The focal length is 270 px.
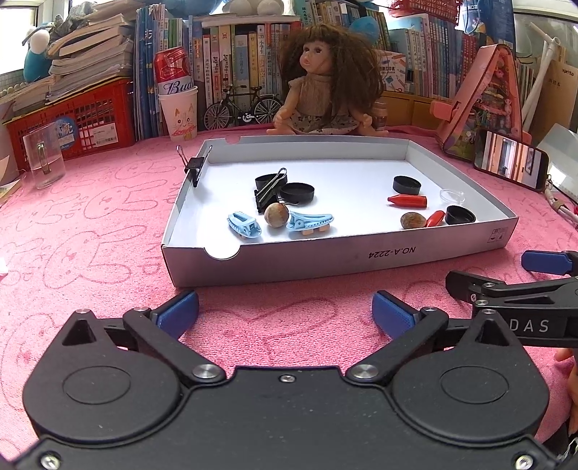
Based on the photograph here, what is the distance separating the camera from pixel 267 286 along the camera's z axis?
16.9 cm

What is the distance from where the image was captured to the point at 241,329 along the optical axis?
14.3 centimetres

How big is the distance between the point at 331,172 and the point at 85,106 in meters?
0.517

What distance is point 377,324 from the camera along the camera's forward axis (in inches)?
5.69

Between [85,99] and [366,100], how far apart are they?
0.562 m

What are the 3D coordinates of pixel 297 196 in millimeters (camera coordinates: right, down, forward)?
(10, -30, 249)

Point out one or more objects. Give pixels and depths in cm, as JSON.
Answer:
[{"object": "small binder clip", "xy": [194, 167], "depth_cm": 24.2}, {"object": "black cap", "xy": [296, 193], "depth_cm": 25.8}, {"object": "black binder clip", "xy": [269, 189], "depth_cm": 24.3}, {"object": "white tray", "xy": [325, 259], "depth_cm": 16.5}, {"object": "brown nut", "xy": [276, 215], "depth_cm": 21.0}, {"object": "cat cup", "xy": [179, 113], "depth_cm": 43.1}]

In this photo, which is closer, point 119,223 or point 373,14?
point 119,223

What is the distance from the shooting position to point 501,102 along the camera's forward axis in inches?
13.42

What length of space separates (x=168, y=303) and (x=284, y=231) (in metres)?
0.119

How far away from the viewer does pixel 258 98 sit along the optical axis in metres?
0.516

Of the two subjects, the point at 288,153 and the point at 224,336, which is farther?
the point at 288,153

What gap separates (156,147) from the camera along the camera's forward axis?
442 millimetres

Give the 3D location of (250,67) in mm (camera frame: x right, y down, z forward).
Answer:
(-78, -345, 501)

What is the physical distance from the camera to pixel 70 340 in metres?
0.066

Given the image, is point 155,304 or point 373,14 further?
point 373,14

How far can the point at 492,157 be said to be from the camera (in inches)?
14.34

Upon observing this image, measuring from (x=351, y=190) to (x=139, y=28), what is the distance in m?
0.513
